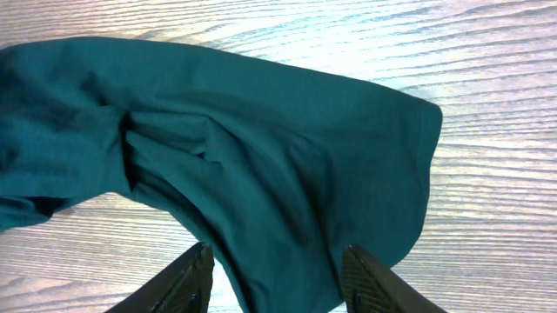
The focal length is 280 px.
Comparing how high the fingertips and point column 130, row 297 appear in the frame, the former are higher.
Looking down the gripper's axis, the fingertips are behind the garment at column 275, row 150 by 7 in.
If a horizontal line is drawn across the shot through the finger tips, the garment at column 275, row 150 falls above it.
